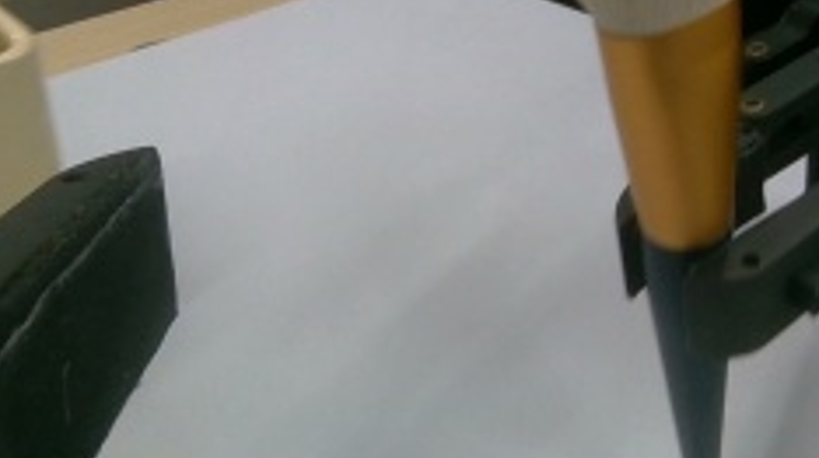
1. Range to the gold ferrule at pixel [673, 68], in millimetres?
Approx. 110 mm
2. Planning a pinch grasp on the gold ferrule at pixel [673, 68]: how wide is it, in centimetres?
Approx. 1.8 cm
